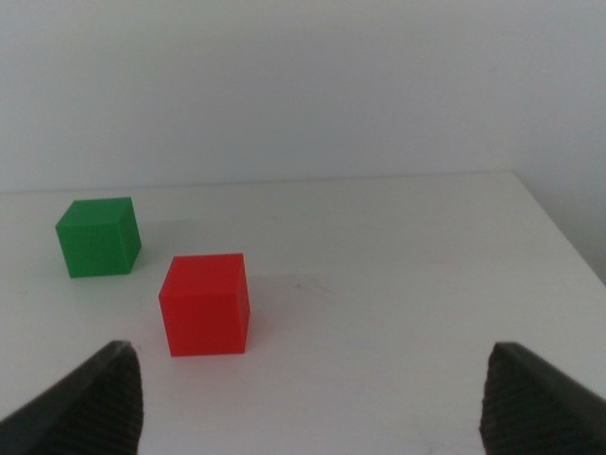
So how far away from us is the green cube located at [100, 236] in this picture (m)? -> Around 0.47 m.
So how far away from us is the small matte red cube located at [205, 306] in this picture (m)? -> Around 0.37 m.
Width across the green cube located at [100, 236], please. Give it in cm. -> Around 7 cm.
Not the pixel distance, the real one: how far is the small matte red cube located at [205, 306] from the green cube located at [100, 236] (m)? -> Around 0.15 m.
